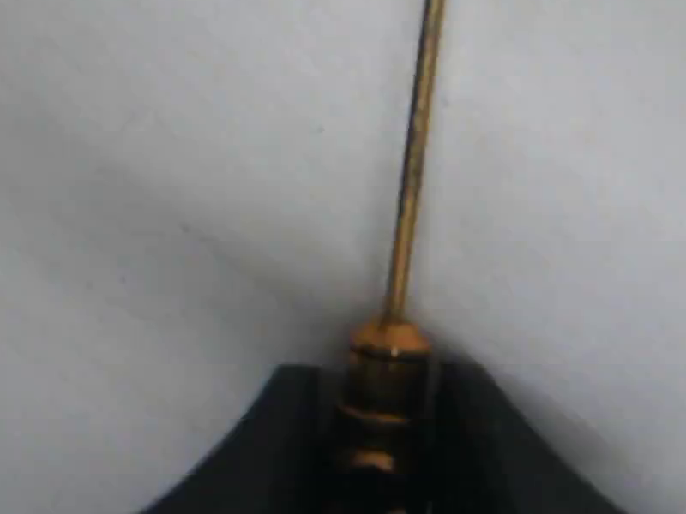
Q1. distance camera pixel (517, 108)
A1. 11.1 cm

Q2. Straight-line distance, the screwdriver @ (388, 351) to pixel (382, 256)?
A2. 1.5 cm

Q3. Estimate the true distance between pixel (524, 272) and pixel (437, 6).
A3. 4.0 cm

